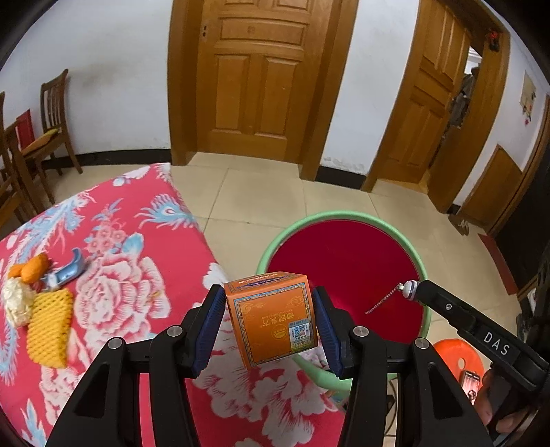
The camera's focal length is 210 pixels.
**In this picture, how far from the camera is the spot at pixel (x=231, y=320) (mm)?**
Somewhere near 103 millimeters.

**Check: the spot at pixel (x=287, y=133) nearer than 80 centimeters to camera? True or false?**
False

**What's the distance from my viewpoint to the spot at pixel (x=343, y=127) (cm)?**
Approximately 109.0 centimeters.

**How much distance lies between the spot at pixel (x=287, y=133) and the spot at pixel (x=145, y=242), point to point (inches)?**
I'd say 53.8 inches.

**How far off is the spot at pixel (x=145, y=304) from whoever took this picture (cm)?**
I'd estimate 16.4 centimeters.

